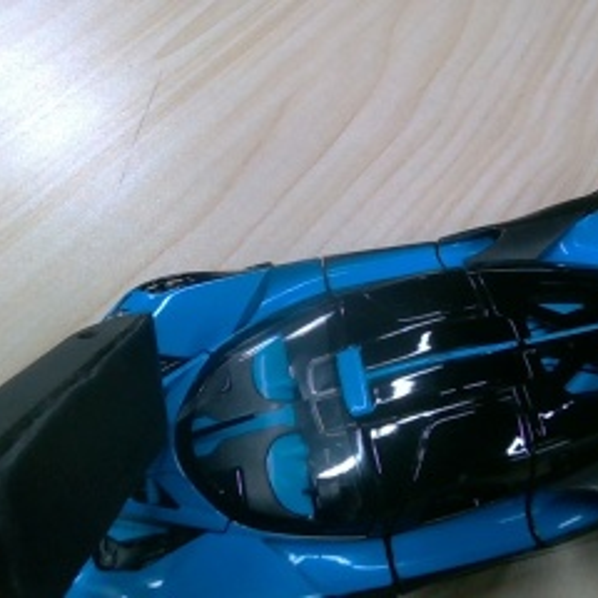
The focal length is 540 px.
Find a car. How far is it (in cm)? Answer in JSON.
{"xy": [422, 387], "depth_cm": 8.8}
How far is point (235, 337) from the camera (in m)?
0.10
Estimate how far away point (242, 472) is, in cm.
9.2
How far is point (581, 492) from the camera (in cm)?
8.9
